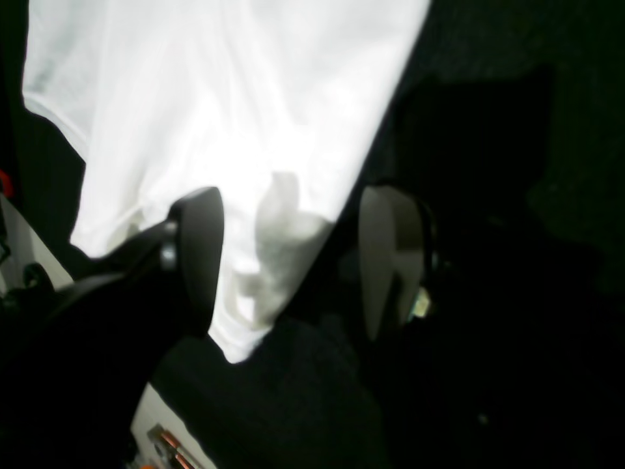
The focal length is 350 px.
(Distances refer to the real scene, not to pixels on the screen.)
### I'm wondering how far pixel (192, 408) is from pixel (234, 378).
That's roughly 8.5 cm.

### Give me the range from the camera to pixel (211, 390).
Somewhere near 25.0 cm.

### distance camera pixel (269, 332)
Roughly 18.8 cm from the viewpoint.

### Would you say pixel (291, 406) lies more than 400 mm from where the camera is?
No

